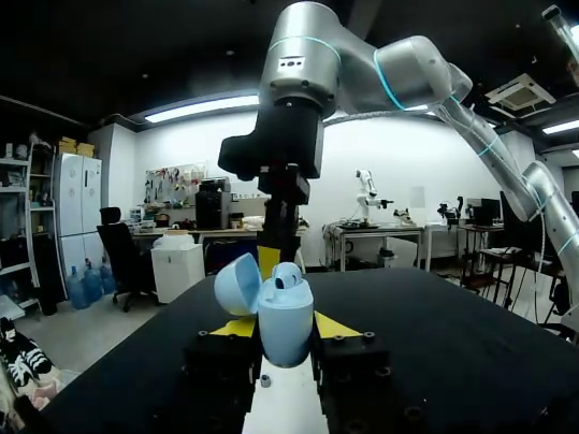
How far is the spot at [191, 273] from the spot at [464, 206] (meters)? No need to be exact.
roughly 4.1 m
Tell me the distance from the viewpoint to the spot at [357, 255]. Use meters. No need to be exact.
The depth is 3.1 m.
quick check: the spot at [191, 273] or the spot at [362, 132] closer to cam?
I'd say the spot at [191, 273].
What is the Euclidean distance between the spot at [357, 255] and the spot at [362, 132] (meters)? No need to be exact.
About 1.8 m, straight-line.
Estimate the camera's range to the spot at [349, 153]. Use meters. No need to be exact.
I'd say 3.1 m.
Which object has the greater depth, the spot at [192, 327] or the spot at [130, 168]?
It would be the spot at [130, 168].
Estimate depth: the spot at [464, 206]. Use meters. No need to be exact.
3.0 m from the camera.
Estimate the true distance between the spot at [349, 153] and the spot at [192, 327]. Use meters. No need to be exact.
Estimated: 3.2 m.
